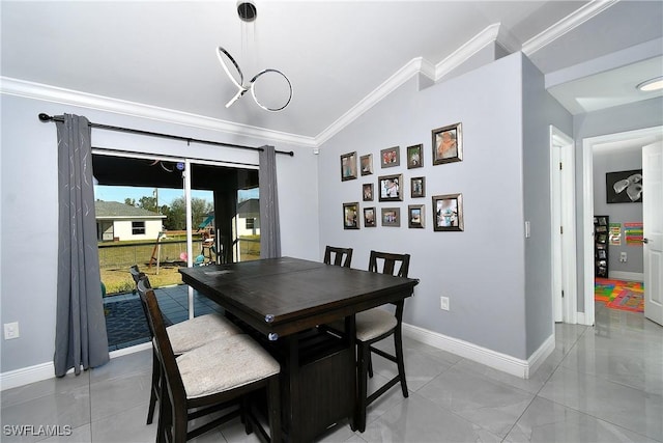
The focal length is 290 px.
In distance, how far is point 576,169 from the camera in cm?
321

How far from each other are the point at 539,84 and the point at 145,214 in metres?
3.91

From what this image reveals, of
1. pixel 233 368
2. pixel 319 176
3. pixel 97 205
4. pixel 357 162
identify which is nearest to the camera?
pixel 233 368

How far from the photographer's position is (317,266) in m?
2.49

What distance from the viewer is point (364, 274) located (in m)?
2.06

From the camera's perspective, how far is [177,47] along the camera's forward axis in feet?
7.48

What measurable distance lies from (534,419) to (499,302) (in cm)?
82

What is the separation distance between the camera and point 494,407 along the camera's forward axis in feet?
6.17

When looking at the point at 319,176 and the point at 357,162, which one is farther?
the point at 319,176

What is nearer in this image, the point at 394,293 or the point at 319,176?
the point at 394,293

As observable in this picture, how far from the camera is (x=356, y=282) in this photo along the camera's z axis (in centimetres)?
180

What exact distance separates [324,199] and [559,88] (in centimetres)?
282

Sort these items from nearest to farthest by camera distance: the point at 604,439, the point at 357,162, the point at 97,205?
1. the point at 604,439
2. the point at 97,205
3. the point at 357,162

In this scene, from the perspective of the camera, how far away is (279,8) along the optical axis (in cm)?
210

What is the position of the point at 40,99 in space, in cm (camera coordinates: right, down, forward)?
(-241, -101, 237)

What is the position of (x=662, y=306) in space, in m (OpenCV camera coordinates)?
(3.46, 0.89, 3.00)

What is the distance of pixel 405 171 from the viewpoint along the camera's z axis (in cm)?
301

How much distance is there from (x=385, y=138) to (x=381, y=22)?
1135 mm

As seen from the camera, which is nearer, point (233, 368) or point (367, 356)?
point (233, 368)

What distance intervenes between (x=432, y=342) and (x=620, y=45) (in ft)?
9.49

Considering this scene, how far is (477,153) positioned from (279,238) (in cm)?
245

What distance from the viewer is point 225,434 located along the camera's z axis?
172 cm

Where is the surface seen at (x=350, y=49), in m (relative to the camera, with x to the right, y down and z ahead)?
(0.17, -1.55, 2.58)
